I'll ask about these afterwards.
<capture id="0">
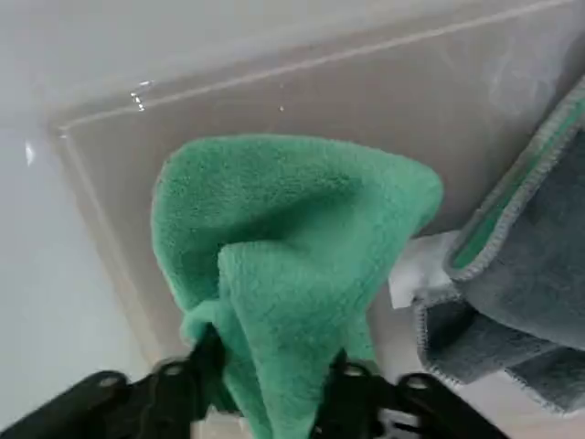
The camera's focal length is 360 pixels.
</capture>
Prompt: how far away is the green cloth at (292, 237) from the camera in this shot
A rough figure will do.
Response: 127 millimeters

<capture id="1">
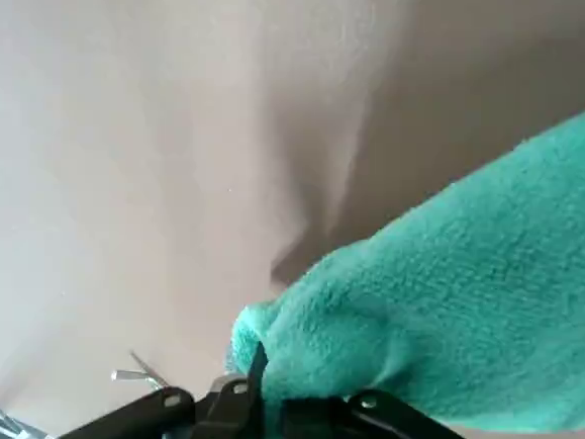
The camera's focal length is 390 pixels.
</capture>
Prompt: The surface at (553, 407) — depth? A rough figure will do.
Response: 117 millimeters

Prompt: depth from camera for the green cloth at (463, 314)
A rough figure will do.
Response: 109 millimeters

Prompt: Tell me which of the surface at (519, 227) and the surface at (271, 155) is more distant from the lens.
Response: the surface at (271, 155)

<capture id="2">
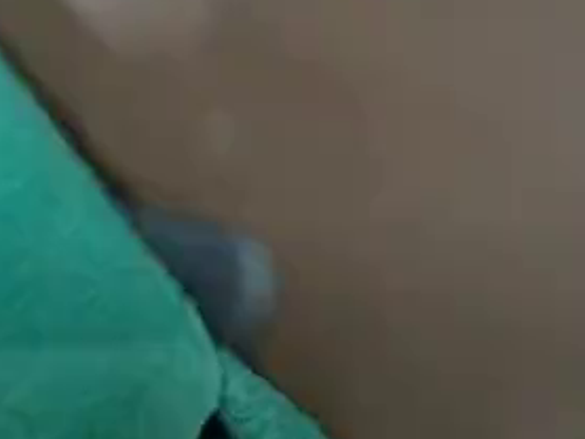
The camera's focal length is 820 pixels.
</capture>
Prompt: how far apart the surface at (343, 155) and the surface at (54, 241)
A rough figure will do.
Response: 54 millimeters

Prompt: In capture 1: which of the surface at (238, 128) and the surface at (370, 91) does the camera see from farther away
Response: the surface at (238, 128)

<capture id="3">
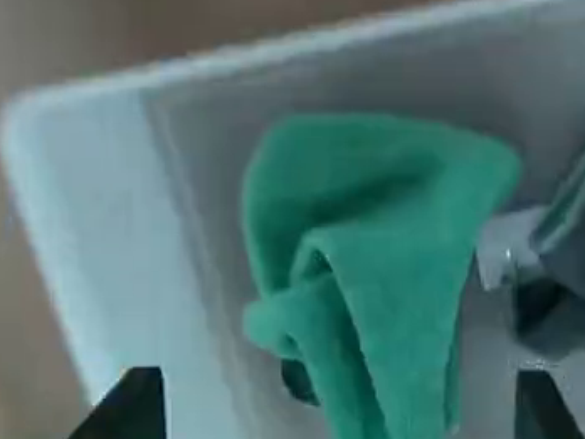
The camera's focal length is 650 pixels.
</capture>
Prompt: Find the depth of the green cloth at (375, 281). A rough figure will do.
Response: 248 millimeters

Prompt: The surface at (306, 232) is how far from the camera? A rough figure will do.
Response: 268 millimeters

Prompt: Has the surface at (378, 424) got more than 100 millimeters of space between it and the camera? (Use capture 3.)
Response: yes

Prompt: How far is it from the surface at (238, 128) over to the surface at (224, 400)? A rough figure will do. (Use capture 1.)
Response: 88 millimeters

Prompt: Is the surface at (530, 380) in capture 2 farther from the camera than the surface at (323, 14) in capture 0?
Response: yes

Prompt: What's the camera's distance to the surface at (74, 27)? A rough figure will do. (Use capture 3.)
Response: 278 millimeters

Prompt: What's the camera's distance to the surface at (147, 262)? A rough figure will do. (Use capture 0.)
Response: 176 millimeters

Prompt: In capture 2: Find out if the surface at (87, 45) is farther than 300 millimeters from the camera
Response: no

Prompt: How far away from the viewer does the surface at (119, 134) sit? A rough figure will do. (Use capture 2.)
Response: 148 millimeters

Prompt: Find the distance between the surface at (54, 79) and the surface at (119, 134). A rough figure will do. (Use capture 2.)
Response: 15 millimeters

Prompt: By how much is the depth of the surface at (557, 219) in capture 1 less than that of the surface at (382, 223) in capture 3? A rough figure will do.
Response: 152 millimeters

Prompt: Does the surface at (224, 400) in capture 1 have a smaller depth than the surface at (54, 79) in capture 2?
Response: yes

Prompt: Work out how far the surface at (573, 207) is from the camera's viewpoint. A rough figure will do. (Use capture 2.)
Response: 155 millimeters

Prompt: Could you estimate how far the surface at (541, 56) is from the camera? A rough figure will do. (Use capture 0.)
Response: 144 millimeters

